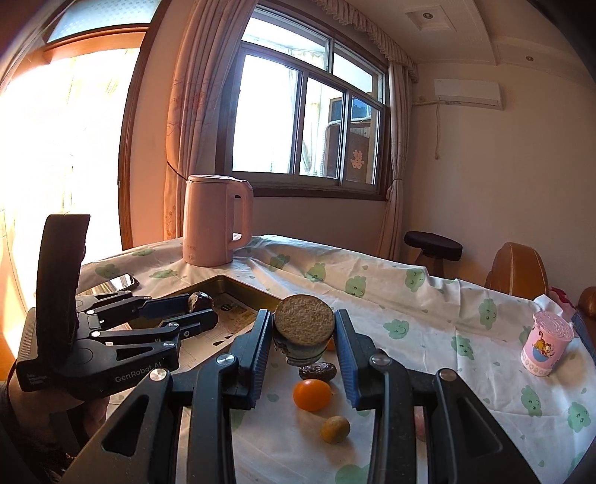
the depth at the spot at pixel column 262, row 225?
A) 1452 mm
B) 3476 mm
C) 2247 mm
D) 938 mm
A

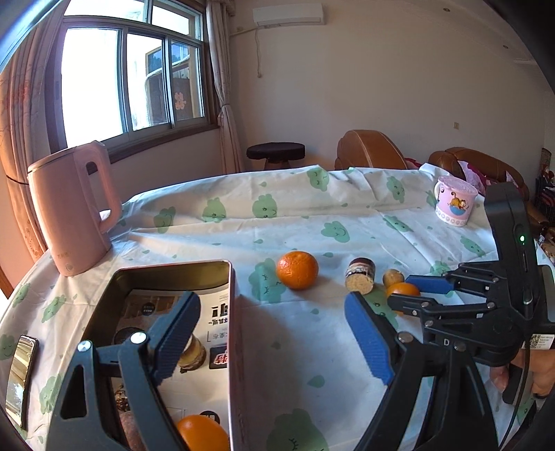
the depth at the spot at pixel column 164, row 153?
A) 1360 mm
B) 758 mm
A

